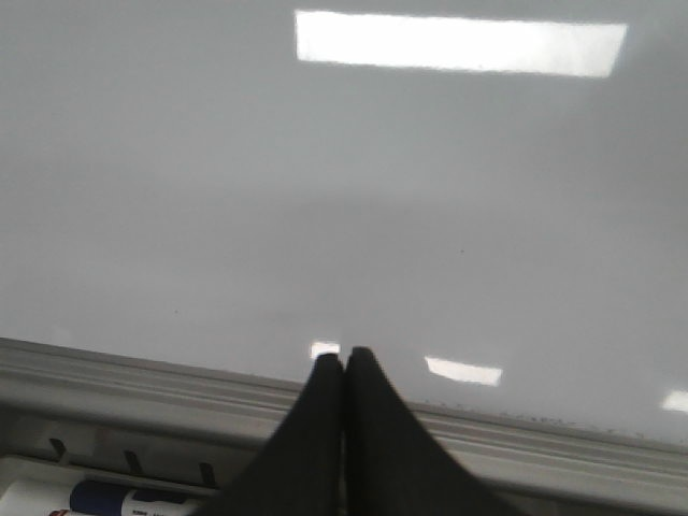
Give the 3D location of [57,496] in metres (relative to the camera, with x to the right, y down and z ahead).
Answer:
(-0.148, 0.127, 0.270)

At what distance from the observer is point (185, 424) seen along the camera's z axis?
0.258m

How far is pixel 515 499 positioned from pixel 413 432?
0.171m

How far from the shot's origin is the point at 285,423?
0.085m

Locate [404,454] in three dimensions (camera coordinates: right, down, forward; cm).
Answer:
(0.8, 2.9, 7.5)

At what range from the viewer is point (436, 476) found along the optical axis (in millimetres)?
69

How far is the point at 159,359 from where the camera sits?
259 millimetres

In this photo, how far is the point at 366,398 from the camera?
0.091 metres

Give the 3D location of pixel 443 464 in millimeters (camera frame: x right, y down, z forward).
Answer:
(13, 30, 72)

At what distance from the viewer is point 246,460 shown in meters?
0.257

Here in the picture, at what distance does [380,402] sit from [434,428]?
163mm

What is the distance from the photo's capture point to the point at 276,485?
0.067 m

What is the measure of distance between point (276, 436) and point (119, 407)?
0.214 m

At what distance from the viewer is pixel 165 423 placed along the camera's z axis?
25.9 centimetres

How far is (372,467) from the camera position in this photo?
72mm
